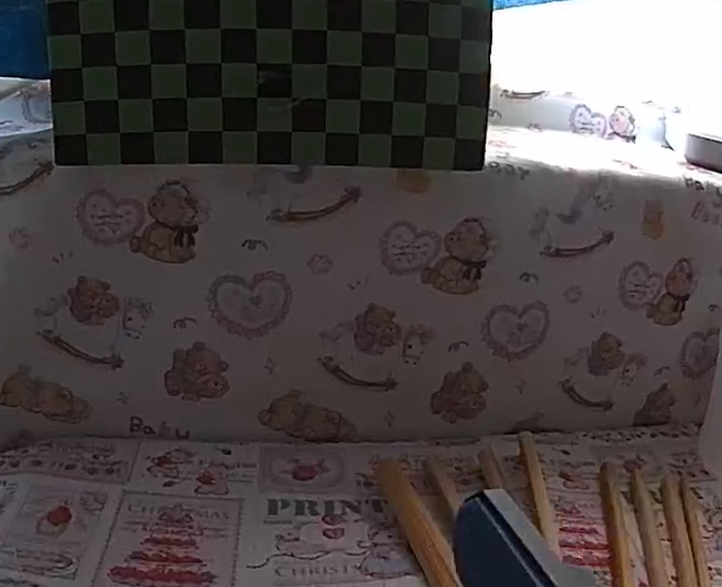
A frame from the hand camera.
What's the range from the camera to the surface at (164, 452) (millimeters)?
301 mm.

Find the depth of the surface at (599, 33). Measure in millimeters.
400 mm.

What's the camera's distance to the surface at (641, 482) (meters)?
0.307 m.

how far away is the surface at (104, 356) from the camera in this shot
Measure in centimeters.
28.8 cm.

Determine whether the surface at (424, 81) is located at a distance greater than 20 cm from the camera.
Yep.

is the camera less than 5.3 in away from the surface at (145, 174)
Nope.

